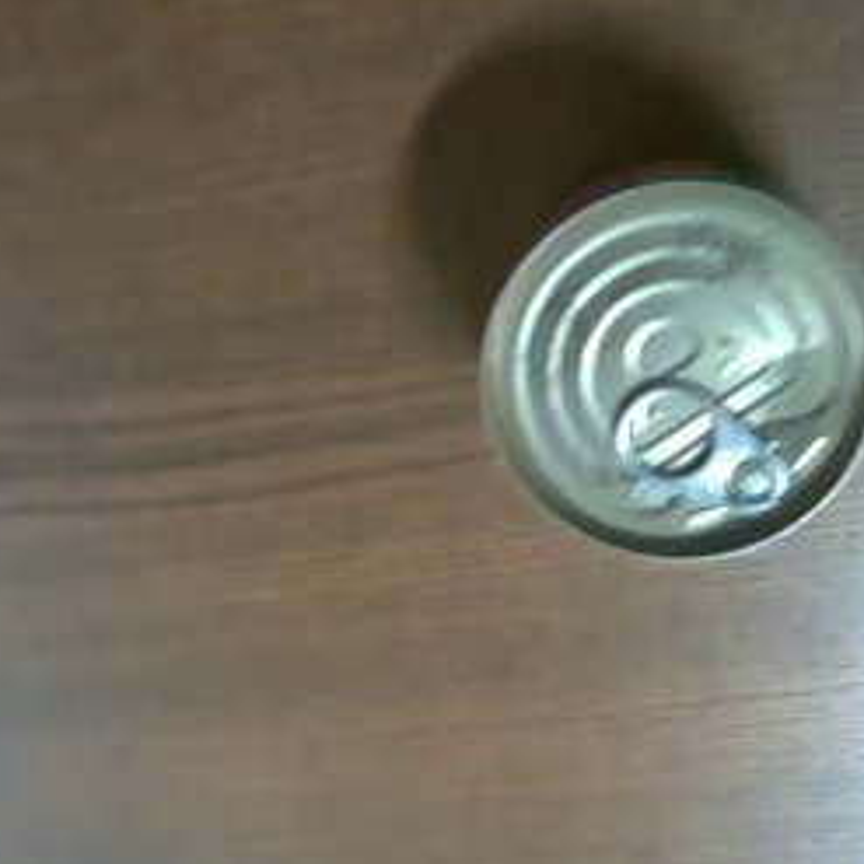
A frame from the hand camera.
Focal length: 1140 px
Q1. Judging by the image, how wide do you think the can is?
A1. 7.4 centimeters

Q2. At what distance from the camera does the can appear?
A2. 21.5 centimeters

